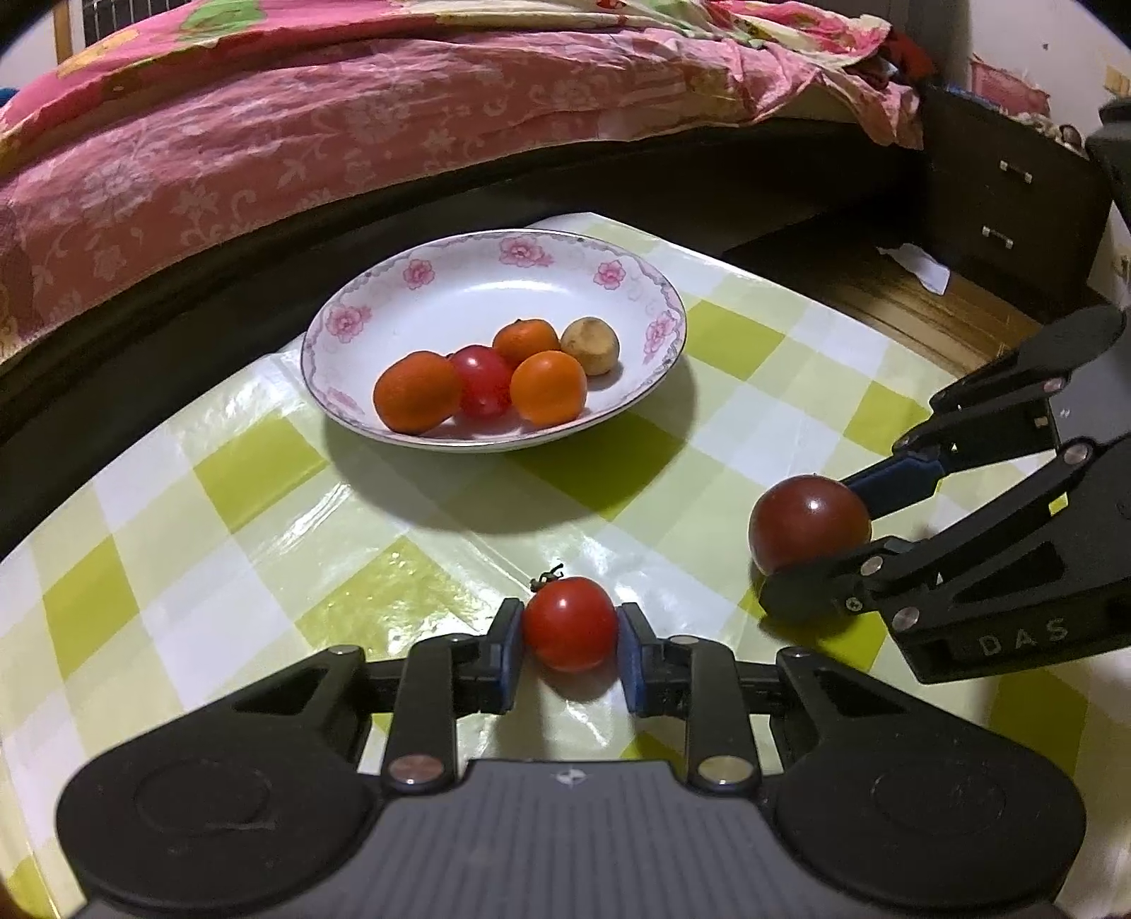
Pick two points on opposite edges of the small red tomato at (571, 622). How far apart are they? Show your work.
Physical size ≈ 2.8 cm
Edge pixels: (559, 671), (583, 577)
Size in pixels = √((583 - 559)² + (671 - 577)²) = 97 px
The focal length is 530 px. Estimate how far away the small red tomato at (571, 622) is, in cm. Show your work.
Depth = focal length × physical size / size in pixels = 530 × 2.8 / 97 = 15.3 cm
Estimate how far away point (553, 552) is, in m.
0.19
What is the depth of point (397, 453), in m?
0.23
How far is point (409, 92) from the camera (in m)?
0.25
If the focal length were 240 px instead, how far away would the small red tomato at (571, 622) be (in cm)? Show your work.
Depth = focal length × physical size / size in pixels = 240 × 2.8 / 97 = 6.9 cm
